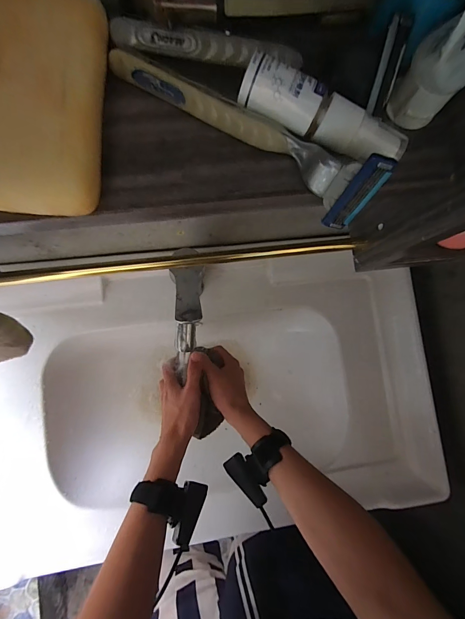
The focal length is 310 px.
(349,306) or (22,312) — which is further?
(349,306)

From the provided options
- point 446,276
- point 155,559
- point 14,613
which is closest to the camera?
point 155,559

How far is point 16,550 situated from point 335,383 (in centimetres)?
58.7

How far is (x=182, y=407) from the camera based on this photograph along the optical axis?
44.0 centimetres

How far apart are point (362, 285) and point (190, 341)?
1.179 ft

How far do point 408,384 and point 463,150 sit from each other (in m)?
0.509

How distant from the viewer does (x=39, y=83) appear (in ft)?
0.392

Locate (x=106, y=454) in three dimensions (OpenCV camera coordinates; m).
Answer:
(-0.234, 0.270, 0.579)

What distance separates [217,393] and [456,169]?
1.249 ft

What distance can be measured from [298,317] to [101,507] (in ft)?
1.641

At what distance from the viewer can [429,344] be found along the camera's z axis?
62.4 centimetres

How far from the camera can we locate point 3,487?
0.500 metres

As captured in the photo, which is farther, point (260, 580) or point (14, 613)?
point (14, 613)

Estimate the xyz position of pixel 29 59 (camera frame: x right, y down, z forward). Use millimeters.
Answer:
(-79, -97, 121)

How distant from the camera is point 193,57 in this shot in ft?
0.473

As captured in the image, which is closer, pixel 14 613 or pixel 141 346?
pixel 141 346

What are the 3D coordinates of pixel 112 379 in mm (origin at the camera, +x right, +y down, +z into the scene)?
(-231, 135, 602)

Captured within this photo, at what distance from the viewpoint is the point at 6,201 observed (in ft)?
0.408

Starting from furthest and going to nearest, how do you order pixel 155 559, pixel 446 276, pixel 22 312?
pixel 446 276 → pixel 22 312 → pixel 155 559

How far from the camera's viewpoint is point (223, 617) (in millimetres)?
459

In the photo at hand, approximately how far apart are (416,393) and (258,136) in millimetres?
573

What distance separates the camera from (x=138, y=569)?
33.2 centimetres

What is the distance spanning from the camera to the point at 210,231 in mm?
479
